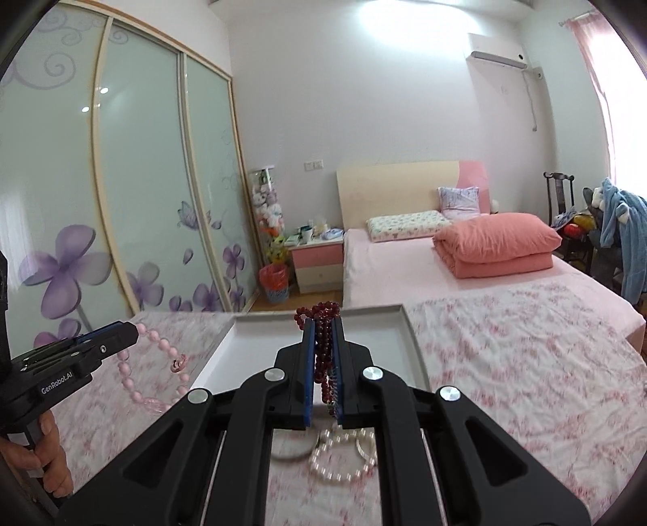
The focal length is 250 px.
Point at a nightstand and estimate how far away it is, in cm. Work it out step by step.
Pixel: (318, 261)
Endpoints: (316, 239), (321, 291)
Apparent size = sqrt((321 - 316)^2 + (291 - 239)^2) = 52 px
Real size: about 46.6 cm
Depth = focal length * real size / apparent size = 250 * 46.6 / 52 = 224.0 cm
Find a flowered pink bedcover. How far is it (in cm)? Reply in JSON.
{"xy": [510, 366], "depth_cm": 25.6}
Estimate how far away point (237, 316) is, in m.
0.469
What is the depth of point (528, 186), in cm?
198.2
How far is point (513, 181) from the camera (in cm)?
200.1
